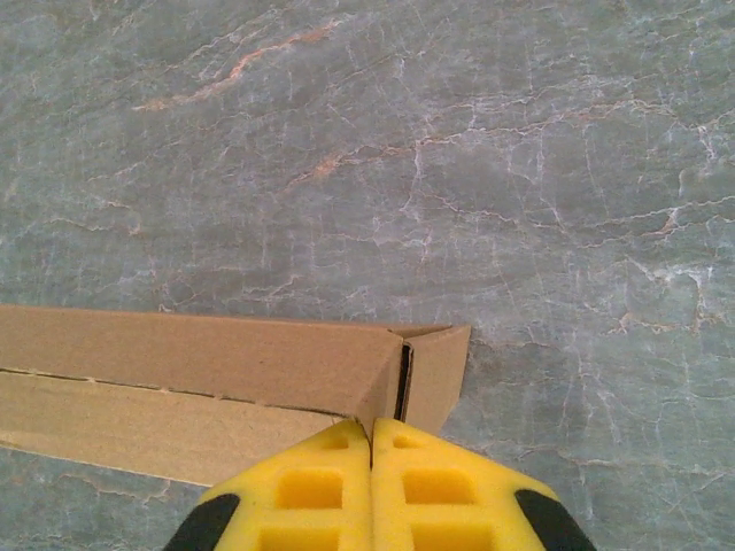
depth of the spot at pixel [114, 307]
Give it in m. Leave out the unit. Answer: 0.331
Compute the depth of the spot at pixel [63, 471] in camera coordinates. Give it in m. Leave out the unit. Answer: 0.322
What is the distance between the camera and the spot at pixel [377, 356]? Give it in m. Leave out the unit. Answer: 0.102
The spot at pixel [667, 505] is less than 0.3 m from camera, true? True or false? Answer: true
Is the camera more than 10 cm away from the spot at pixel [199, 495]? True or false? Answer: true
